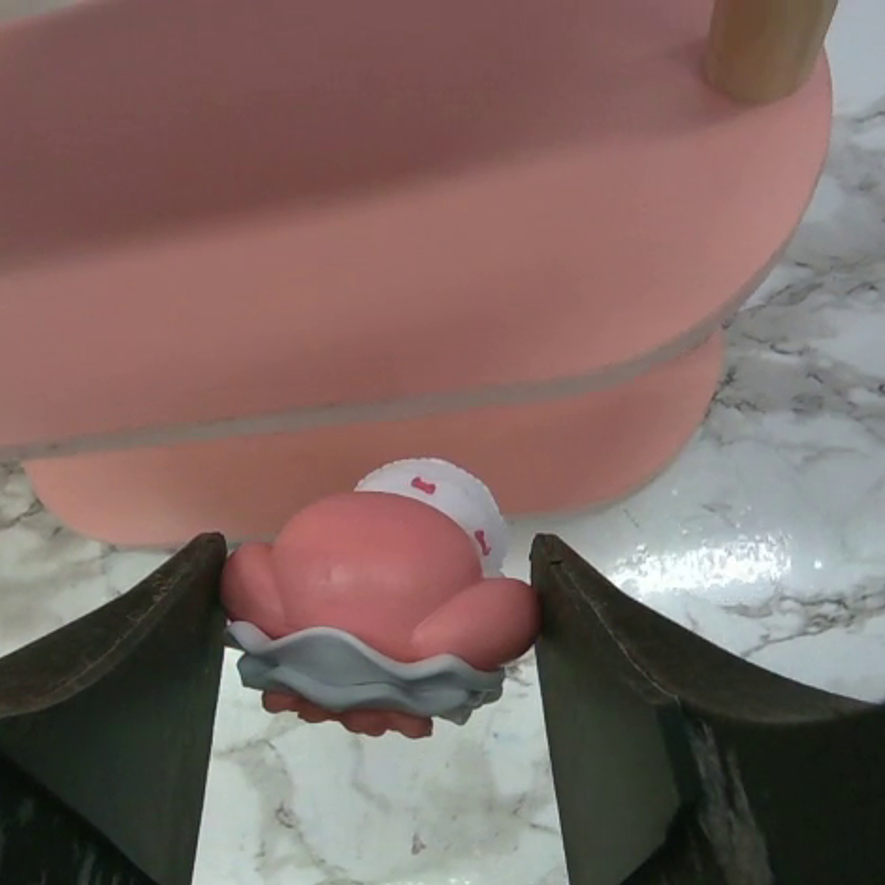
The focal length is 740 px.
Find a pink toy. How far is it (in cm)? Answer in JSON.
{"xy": [377, 611], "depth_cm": 12.0}
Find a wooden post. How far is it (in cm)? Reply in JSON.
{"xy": [767, 42], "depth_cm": 19.1}
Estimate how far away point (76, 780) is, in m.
0.077
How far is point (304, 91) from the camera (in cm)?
24.5
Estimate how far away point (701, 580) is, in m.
0.360
